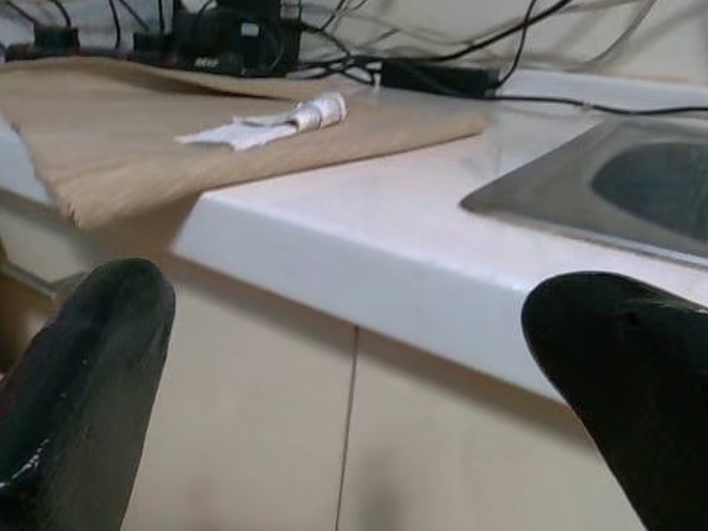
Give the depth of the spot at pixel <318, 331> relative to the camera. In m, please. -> about 0.279 meters
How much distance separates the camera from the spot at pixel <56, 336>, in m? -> about 0.070 meters
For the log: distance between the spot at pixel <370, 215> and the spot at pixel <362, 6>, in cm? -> about 65.8 centimeters
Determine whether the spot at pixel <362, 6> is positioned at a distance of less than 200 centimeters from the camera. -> yes
